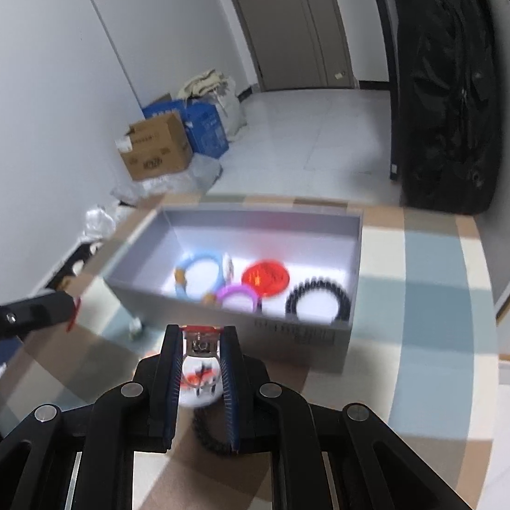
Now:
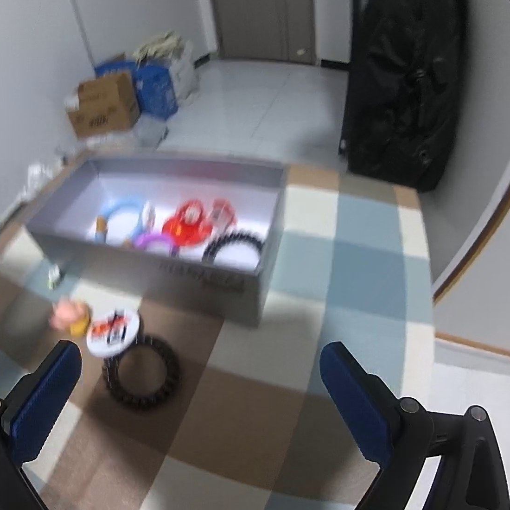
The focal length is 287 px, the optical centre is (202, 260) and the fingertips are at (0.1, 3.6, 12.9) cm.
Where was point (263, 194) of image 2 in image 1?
[339, 241]
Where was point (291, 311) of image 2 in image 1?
[371, 356]
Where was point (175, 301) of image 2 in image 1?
[262, 353]
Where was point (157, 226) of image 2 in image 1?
[237, 278]
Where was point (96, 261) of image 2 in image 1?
[179, 315]
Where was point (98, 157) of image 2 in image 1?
[169, 208]
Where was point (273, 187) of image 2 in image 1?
[350, 235]
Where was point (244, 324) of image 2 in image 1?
[328, 372]
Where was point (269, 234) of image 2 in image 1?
[349, 282]
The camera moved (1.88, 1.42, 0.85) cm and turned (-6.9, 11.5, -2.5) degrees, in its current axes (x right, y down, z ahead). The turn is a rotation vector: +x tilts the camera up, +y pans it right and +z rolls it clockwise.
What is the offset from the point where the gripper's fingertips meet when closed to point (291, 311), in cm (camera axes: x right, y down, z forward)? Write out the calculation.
Match in image 1: (371, 356)
Lens distortion: too large to triangulate
Estimated depth ≈ 18.4 cm
Right of the camera ≈ 6.0 cm
Down from the camera ≈ 3.4 cm
From the fingertips = (right, down, depth) - fingertips = (6.0, 3.4, 18.4) - (0.1, 3.6, 12.9) = (5.9, -0.2, 5.5) cm
Would closing now pinch that exact spot? no
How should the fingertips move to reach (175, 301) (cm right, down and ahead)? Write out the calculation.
Match in image 1: (262, 353)
Lens distortion: too large to triangulate
Estimated depth ≈ 18.8 cm
Right of the camera = (x - centre x) × depth / focal length = (175 - 202) × 18.8 / 287 = -1.8 cm
Down from the camera = (y - centre y) × depth / focal length = (301 - 260) × 18.8 / 287 = 2.7 cm
From the fingertips = (right, down, depth) - fingertips = (-1.8, 2.7, 18.8) - (0.1, 3.6, 12.9) = (-1.9, -0.9, 5.9) cm
Would closing now pinch that exact spot? no
